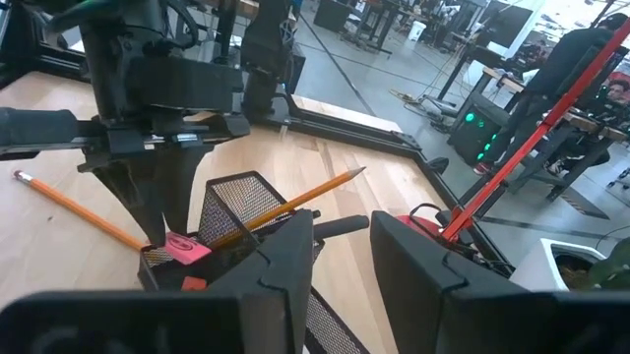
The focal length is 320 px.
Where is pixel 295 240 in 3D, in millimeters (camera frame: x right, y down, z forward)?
(-5, 16, 79)

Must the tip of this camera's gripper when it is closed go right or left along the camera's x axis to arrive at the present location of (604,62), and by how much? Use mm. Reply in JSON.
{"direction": "right", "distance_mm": 313}

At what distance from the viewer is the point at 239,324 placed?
0.035 m

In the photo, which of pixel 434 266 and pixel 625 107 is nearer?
pixel 434 266

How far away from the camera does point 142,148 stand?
21.4 centimetres

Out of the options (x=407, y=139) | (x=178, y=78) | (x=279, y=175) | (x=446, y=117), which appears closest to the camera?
(x=178, y=78)

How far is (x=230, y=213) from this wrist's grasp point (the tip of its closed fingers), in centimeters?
16.8

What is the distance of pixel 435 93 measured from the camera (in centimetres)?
452.0

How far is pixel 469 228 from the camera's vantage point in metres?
0.531

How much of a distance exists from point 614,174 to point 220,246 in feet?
19.996

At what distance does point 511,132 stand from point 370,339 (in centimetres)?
328.1

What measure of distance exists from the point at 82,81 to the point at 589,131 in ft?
12.046

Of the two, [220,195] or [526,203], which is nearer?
[220,195]

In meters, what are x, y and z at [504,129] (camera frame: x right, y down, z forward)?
(1.827, -0.441, 3.046)

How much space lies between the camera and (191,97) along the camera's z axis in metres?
0.205

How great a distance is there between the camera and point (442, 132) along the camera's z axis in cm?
383.7

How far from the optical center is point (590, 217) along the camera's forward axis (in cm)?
336.4

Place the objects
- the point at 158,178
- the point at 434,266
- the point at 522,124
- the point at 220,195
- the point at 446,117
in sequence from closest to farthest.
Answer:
1. the point at 434,266
2. the point at 158,178
3. the point at 220,195
4. the point at 522,124
5. the point at 446,117

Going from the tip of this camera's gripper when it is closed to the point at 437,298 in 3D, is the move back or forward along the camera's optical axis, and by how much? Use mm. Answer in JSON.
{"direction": "back", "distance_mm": 48}

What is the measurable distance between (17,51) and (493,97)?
13.434 ft

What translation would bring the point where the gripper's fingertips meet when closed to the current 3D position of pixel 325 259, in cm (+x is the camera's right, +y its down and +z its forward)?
(0.3, 8.2, 27.5)

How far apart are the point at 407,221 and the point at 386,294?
39.2 centimetres

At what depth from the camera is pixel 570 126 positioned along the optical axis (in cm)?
282.3

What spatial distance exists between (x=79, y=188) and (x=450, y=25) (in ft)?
17.338

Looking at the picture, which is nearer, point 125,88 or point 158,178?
point 125,88

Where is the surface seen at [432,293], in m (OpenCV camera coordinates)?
(0.023, 0.023, 0.063)

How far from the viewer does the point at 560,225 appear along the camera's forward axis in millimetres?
2960
